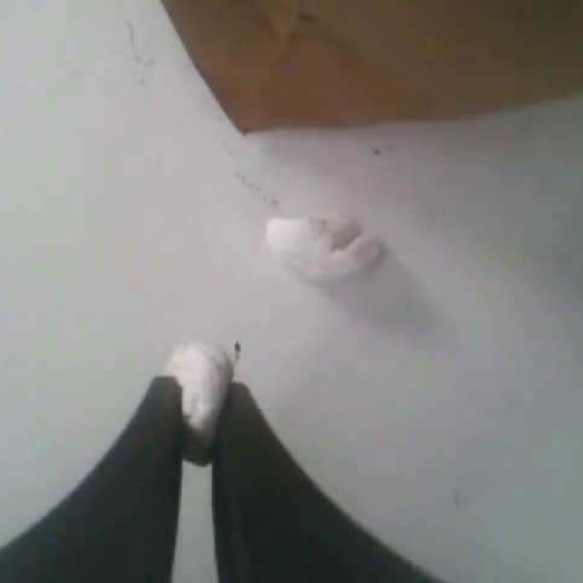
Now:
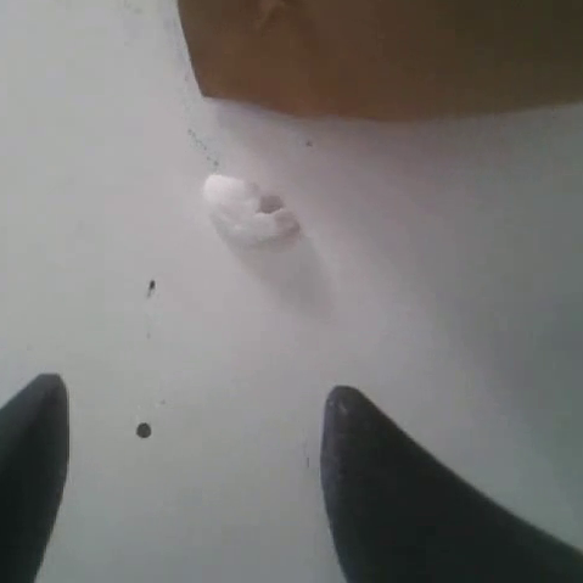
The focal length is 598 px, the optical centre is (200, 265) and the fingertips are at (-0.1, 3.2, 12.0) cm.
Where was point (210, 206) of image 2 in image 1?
[277, 254]
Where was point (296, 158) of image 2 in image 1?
[365, 173]
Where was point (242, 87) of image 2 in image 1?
[280, 116]
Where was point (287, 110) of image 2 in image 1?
[339, 125]
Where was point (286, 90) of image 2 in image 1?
[330, 109]
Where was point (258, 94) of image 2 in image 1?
[300, 119]
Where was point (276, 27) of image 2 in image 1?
[302, 46]
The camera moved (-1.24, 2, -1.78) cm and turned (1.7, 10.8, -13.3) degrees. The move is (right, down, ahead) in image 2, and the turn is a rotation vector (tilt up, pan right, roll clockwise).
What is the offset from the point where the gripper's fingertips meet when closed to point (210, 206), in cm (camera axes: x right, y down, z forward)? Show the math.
Match in image 1: (277, 254)
Lens distortion: small
With the camera's turn undone = (277, 254) rotated by (-1.7, -10.8, 13.3) degrees = (163, 277)
Parallax in y = 277 - 206 = 71 px
Pixels from centre = 277 - 265 = 12 px
Depth = (focal length * move down - pixels from centre * move ahead) / parallax = (598 * 2 - 12 * (-1.78)) / 71 = (1196 - (-21.36)) / 71 = 1217.36 / 71 = 17.1 cm
Right of the camera = (x - centre x) * depth / focal length = (210 - 200) * 17.1 / 598 = 0.3 cm
Down from the camera = (y - centre y) * depth / focal length = (206 - 265) * 17.1 / 598 = -1.7 cm
From the fingertips = (right, down, depth) - fingertips = (0.3, -1.7, 17.1) - (-0.1, 3.2, 12.0) = (0.4, -4.9, 5.1) cm
If I closed now, would that point be between the fingertips? no
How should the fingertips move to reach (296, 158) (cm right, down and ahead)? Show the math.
Match in image 1: (365, 173)
Lens distortion: small
With the camera's turn undone = (365, 173) rotated by (-1.7, -10.8, 13.3) degrees = (263, 220)
Parallax in y = 220 - 158 = 62 px
Pixels from centre = 220 - 265 = -45 px
Depth = (focal length * move down - pixels from centre * move ahead) / parallax = (598 * 2 - (-45) * (-1.78)) / 62 = (1196 - 80.1) / 62 = 1115.9 / 62 = 18.0 cm
Right of the camera = (x - centre x) * depth / focal length = (296 - 200) * 18.0 / 598 = 2.9 cm
Down from the camera = (y - centre y) * depth / focal length = (158 - 265) * 18.0 / 598 = -3.2 cm
From the fingertips = (right, down, depth) - fingertips = (2.9, -3.2, 18.0) - (-0.1, 3.2, 12.0) = (3.0, -6.4, 6.0) cm
If I closed now, would that point be between the fingertips? no
